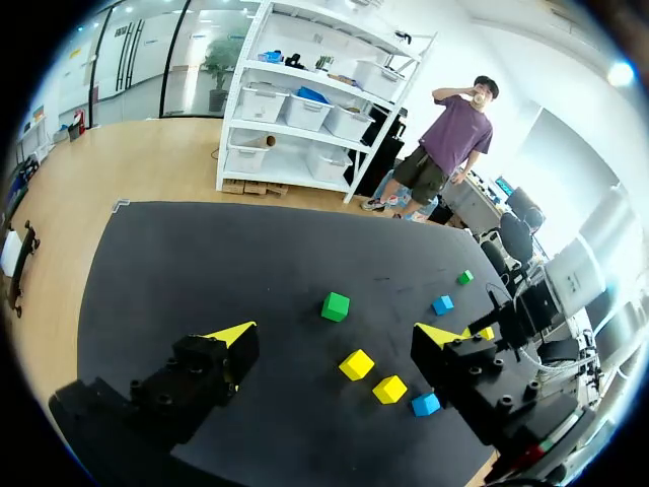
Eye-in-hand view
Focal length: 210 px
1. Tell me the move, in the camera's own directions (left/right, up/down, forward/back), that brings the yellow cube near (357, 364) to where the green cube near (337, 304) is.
Left: 1.0 inches, up: 2.7 inches, forward: 2.0 inches
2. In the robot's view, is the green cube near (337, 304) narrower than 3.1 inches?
Yes
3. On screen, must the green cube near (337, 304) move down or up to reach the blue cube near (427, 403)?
Down
